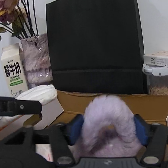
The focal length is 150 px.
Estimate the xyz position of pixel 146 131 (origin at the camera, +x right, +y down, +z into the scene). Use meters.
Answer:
(0.042, 0.033, 0.089)

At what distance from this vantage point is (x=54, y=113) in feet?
1.330

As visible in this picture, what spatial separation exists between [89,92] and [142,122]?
0.278 meters

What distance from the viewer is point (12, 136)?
7.9 cm

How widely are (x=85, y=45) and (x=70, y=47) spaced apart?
1.65 inches

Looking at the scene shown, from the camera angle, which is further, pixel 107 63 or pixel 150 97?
pixel 107 63

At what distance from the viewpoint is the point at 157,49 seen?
1.218 ft

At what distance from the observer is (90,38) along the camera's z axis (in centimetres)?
33.5

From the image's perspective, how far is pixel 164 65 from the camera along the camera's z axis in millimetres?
278

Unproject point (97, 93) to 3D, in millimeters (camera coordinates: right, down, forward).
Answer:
(32, 24, 364)

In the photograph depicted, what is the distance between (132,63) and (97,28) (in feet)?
0.372

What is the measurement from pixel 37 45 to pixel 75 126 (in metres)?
0.360

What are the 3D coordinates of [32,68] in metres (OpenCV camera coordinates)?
(-0.161, -0.047, 0.433)

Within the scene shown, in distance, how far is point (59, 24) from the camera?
0.365 meters

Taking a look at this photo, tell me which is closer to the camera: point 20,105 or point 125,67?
point 20,105

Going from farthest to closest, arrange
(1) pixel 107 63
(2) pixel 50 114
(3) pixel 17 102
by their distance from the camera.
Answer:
(2) pixel 50 114
(1) pixel 107 63
(3) pixel 17 102

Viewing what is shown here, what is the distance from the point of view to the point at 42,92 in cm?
22.4

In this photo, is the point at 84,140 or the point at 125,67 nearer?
the point at 84,140

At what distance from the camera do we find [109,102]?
11.8 cm

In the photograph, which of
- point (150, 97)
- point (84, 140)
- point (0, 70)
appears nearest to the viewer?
point (84, 140)

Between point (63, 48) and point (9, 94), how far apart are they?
23.38 inches

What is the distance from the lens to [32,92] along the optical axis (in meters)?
0.228

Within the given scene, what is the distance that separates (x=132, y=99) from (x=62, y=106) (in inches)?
8.35
